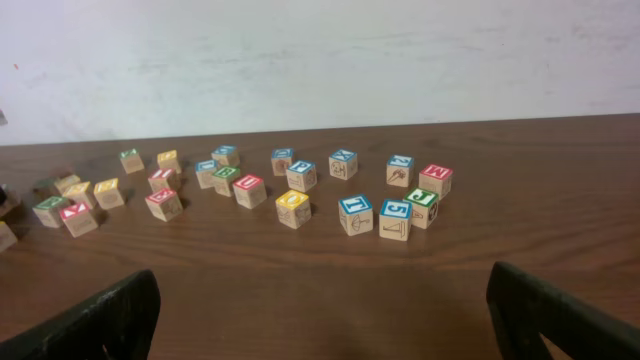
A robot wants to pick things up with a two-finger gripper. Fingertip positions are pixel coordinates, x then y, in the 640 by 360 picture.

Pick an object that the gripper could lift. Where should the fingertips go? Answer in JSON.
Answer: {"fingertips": [[333, 227], [378, 215]]}

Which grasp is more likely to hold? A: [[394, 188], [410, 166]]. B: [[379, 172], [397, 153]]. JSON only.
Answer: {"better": "A", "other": "misses"}

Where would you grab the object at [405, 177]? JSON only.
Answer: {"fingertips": [[381, 174], [418, 177]]}

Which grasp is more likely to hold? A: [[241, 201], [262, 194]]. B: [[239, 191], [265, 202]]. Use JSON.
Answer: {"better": "B", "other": "too_narrow"}

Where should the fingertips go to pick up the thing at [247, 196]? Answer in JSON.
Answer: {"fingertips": [[229, 204], [274, 190]]}

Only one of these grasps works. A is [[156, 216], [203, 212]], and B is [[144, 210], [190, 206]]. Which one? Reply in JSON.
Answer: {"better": "B", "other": "finger_hits_object"}

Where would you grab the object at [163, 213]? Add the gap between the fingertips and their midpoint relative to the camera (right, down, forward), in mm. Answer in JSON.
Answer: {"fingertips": [[144, 218], [188, 201]], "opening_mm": 57, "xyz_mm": [-198, 42, 428]}

